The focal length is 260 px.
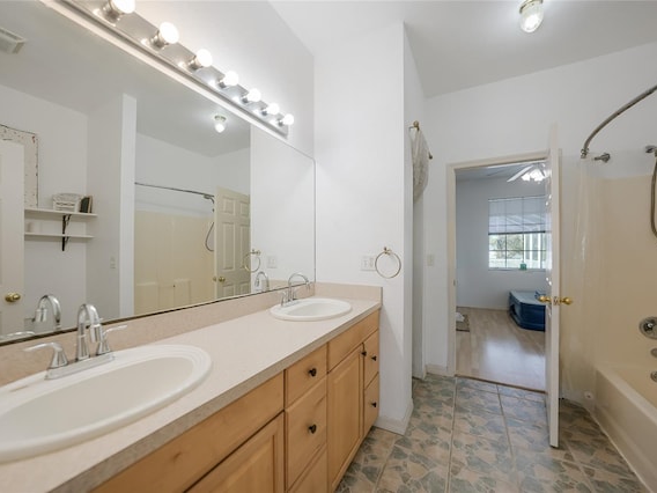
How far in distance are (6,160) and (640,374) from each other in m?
3.46

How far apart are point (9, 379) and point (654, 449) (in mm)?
2632

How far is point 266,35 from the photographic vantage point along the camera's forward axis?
65.1 inches

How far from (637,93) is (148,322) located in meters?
3.52

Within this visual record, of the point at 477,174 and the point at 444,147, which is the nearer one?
the point at 444,147

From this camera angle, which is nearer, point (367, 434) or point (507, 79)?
point (367, 434)

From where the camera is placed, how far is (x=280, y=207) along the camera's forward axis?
1.85 meters

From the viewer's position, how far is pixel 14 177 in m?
0.76

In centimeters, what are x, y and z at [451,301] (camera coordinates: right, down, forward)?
(117, 52, 245)

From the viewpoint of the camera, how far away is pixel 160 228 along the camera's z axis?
1.15m

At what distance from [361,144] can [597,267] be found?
205 cm

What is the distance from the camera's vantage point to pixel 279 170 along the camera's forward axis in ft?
5.96

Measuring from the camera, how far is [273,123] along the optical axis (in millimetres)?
1682

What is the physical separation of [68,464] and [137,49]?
134 cm

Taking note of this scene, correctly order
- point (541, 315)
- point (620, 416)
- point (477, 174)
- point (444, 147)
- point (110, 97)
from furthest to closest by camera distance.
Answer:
point (477, 174) → point (541, 315) → point (444, 147) → point (620, 416) → point (110, 97)

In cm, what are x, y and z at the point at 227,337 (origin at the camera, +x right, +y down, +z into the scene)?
(-42, 38, 110)

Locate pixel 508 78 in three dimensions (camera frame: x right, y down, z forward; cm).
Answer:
(161, -150, 230)

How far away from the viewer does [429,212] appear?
258cm

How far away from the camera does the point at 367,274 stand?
1845mm

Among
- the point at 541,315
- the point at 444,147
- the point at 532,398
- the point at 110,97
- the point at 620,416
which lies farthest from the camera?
the point at 541,315

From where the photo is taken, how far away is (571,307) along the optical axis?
2.06m

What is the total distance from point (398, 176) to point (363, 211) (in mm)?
329

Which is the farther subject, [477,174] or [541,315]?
[477,174]
